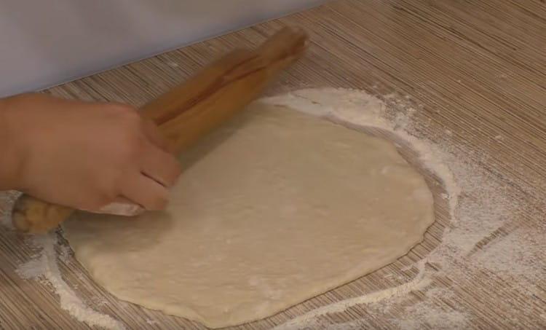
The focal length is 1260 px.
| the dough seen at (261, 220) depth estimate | 1104 mm |
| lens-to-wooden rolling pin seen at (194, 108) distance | 1122 mm |
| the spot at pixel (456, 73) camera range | 1290 mm |
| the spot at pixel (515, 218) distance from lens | 1114 mm |
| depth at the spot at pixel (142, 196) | 1008 mm |
